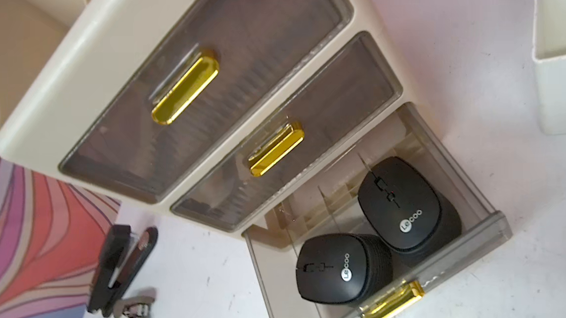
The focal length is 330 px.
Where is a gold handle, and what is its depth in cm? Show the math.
Position in the image: (199, 74)
Endpoints: (159, 123), (213, 56)
Apparent span = √((213 - 159)² + (123 - 56)²) = 86 px
Actual span ≈ 5.1 cm
Depth = focal length × actual span / apparent span = 330 × 5.1 / 86 = 19.6 cm
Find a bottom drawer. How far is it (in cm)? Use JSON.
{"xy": [295, 222], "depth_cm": 37.3}
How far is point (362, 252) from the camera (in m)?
0.284
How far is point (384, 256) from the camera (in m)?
0.289
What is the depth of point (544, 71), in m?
0.214
